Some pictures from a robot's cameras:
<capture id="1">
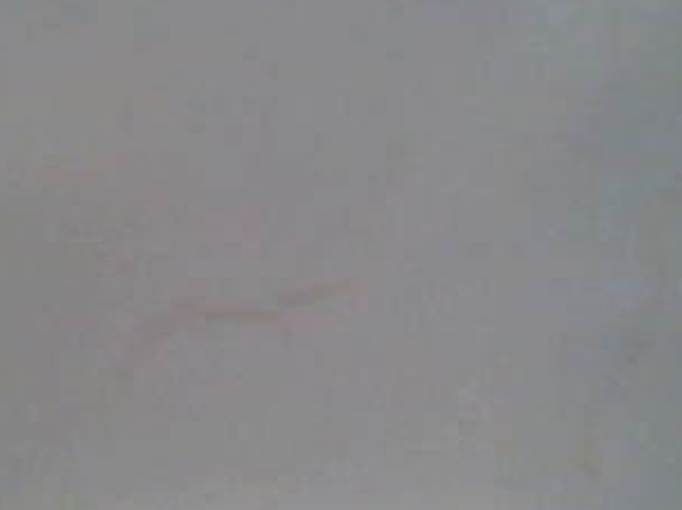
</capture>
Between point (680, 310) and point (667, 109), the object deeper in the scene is point (667, 109).
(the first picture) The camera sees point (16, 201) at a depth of 27.9 centimetres.
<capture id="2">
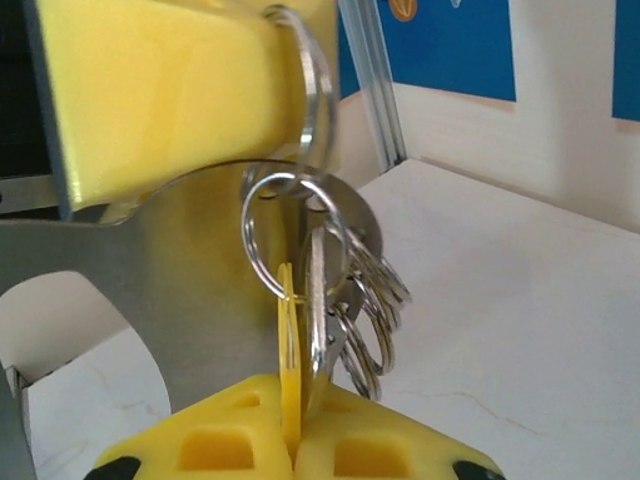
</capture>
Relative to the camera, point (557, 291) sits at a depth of 54.7 centimetres.
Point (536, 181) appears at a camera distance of 69.0 centimetres.
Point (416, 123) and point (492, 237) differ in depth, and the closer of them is point (492, 237).
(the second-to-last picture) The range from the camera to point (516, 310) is 34.3 centimetres.
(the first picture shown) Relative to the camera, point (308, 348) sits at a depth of 29.8 centimetres.
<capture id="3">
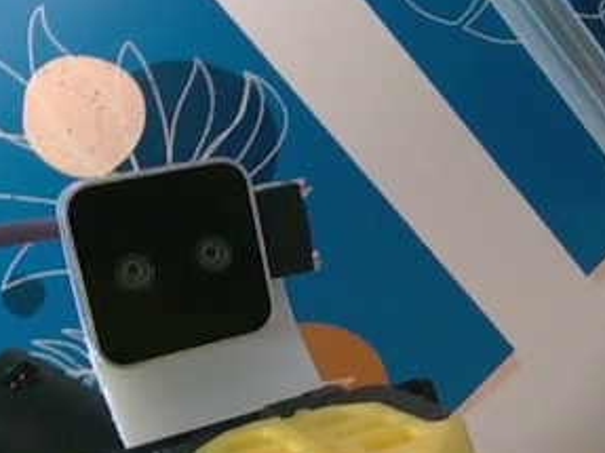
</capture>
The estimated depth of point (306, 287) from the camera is 77.0 centimetres.
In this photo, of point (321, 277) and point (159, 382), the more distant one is point (321, 277).
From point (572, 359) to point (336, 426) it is 72.3 centimetres.
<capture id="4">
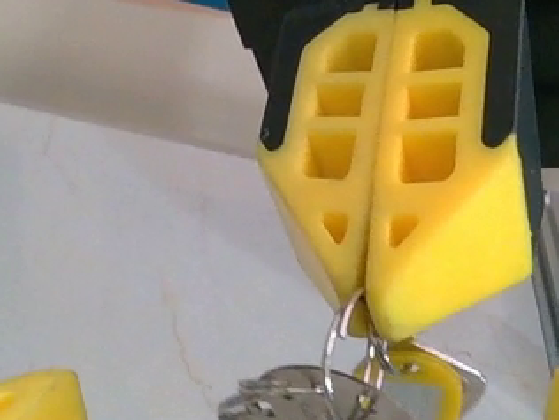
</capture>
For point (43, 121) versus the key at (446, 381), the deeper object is point (43, 121).
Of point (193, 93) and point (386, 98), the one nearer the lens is point (386, 98).
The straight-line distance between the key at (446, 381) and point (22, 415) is 8.1 centimetres.
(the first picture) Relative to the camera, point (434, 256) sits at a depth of 34.0 centimetres.
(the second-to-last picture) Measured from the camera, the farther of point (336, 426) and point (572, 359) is point (572, 359).
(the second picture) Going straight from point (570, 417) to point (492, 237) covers 26.6 centimetres.
